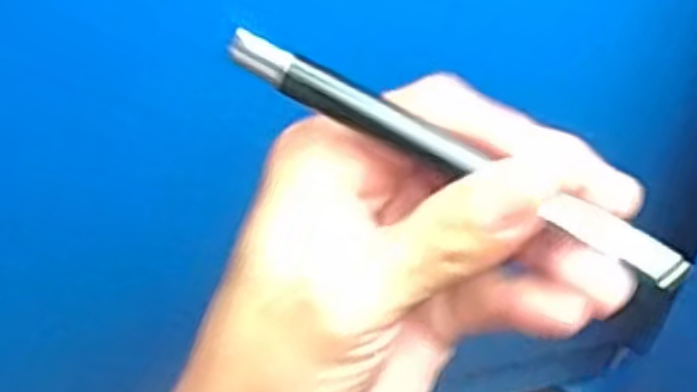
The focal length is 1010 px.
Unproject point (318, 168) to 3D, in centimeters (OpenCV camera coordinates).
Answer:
(-0.8, -0.7, 26.0)

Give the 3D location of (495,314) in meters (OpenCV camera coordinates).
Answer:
(0.037, 0.030, 0.255)

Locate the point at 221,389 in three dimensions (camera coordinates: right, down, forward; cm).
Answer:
(-3.2, 4.9, 25.5)

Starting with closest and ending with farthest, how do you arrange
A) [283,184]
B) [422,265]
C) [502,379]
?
[422,265] < [283,184] < [502,379]

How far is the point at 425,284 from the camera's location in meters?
0.24

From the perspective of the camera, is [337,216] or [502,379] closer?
[337,216]

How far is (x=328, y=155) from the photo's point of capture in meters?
0.26

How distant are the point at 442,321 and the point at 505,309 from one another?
0.03 metres

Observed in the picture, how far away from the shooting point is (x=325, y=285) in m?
0.24

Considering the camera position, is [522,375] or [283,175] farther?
[522,375]

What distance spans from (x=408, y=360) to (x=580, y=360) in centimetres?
46.9

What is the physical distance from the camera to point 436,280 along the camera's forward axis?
23.5 centimetres

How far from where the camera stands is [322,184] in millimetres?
258

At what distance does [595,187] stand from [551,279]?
0.02m

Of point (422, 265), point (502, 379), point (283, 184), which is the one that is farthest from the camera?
point (502, 379)

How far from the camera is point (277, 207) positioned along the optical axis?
0.26 metres

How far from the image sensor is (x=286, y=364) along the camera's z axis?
0.799 ft

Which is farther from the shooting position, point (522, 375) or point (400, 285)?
point (522, 375)

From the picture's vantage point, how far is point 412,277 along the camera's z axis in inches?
9.28

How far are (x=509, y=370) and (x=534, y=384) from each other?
34mm

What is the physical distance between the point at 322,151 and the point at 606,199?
0.07 m

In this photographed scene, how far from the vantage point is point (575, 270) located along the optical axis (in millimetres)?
239
